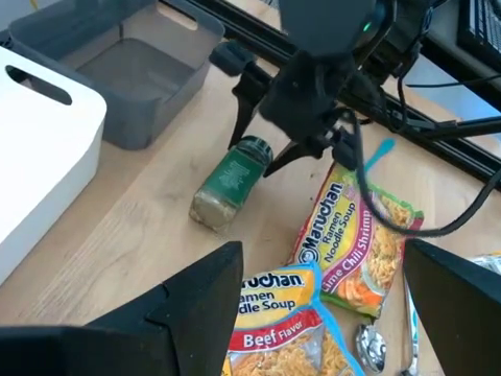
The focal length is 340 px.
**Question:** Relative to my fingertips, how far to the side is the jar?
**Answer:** 7.7 cm to the left

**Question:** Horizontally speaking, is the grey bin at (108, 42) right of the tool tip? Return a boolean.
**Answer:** false

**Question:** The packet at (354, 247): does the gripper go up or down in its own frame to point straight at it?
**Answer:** down

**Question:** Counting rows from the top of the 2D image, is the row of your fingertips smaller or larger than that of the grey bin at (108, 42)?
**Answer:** larger

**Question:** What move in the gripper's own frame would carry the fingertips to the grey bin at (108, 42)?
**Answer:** 24.3 cm to the left, 8.8 cm up, 36.5 cm forward

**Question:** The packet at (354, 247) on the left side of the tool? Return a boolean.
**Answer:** false

